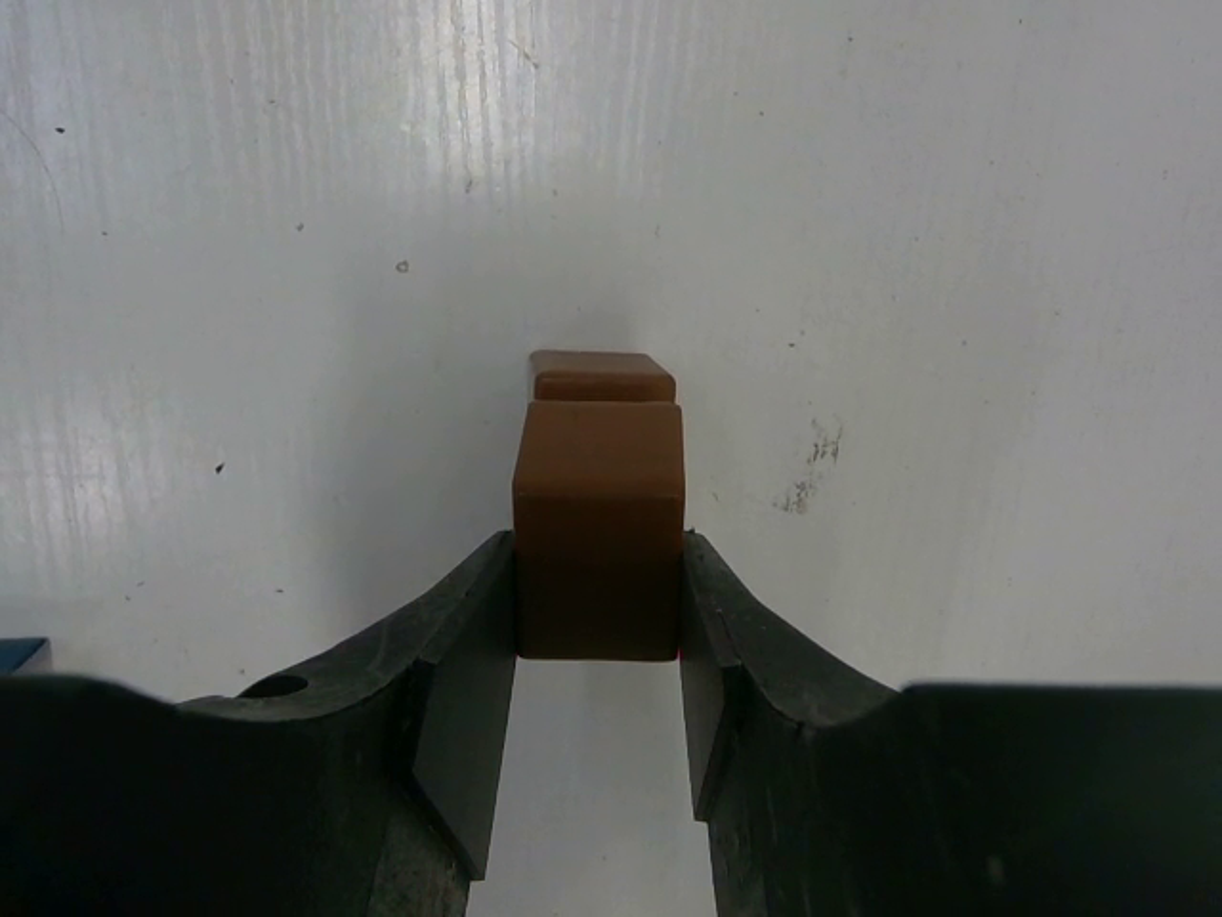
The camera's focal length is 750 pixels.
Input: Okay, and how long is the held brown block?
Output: 1.9 in
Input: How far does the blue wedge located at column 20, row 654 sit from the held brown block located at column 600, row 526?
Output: 5.8 in
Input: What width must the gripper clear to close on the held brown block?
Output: 1.1 in
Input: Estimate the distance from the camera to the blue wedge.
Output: 6.7 in
